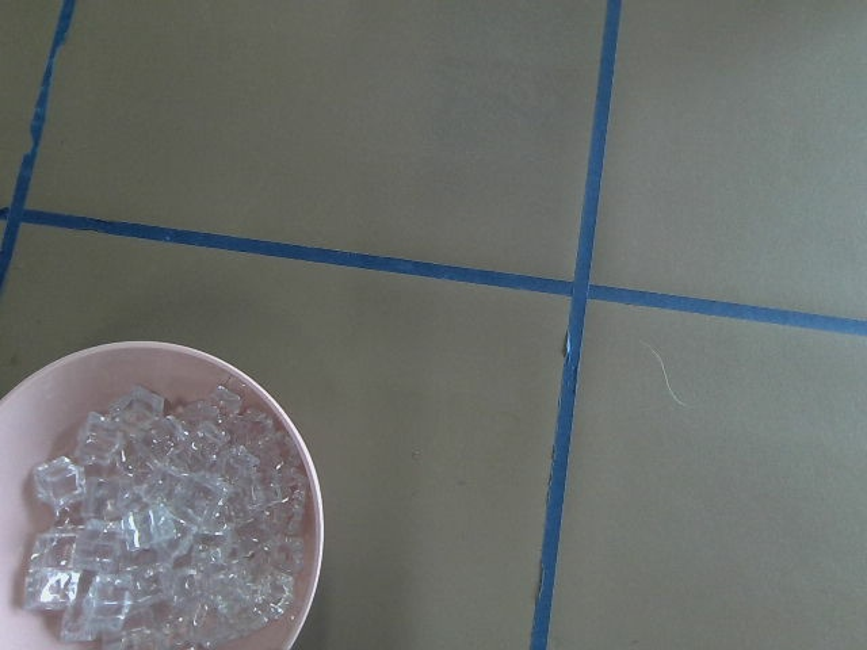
### How far should the jaws open to grab the ice at pixel (58, 480) in metres? Reply in plain English.
The estimated width of the ice at pixel (58, 480) is 0.028 m.

### What distance is the ice at pixel (58, 480) from the camera at in metres? Reply in plain English.
The distance between the lens and the ice at pixel (58, 480) is 0.377 m.

